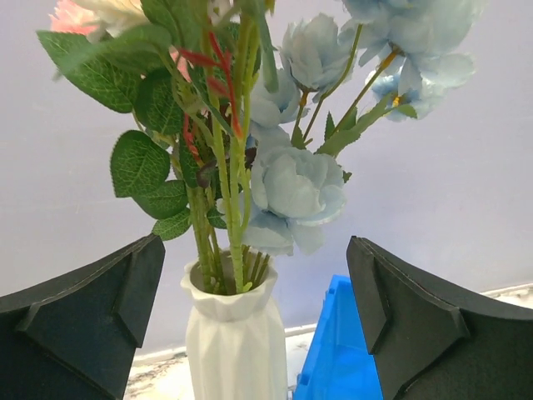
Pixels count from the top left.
For the pale blue rose located at (x=313, y=52), the width is 41 millimeters.
In camera coordinates, the bouquet has a depth of 178 millimeters.
